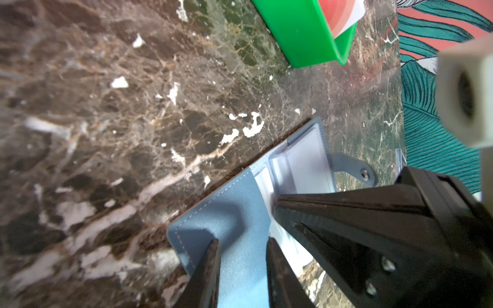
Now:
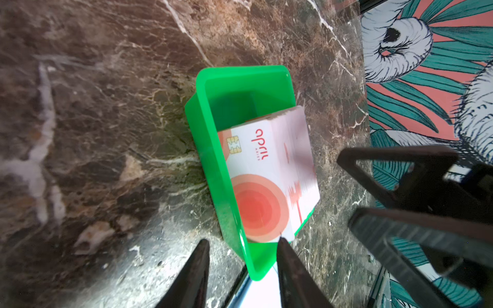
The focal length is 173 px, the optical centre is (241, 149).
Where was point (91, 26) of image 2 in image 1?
out of view
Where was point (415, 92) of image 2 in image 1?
[455, 7]
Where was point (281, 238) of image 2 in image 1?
moved
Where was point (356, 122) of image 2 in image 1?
[387, 39]
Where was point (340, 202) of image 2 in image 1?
[373, 111]
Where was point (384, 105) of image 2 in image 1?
[417, 31]
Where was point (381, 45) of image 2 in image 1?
out of view
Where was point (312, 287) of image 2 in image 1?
on the gripper
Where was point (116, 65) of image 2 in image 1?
out of view
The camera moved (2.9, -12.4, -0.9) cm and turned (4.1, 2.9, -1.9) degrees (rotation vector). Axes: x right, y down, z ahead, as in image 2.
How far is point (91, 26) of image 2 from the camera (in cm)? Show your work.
Same point in image 1: out of view, so can't triangulate
Depth by eye ≈ 9.3 cm
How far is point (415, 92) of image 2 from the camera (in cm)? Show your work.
Same point in image 1: (455, 7)
Lens distortion: small, but non-square pixels can throw off triangulation
Depth by eye ≈ 46.9 cm
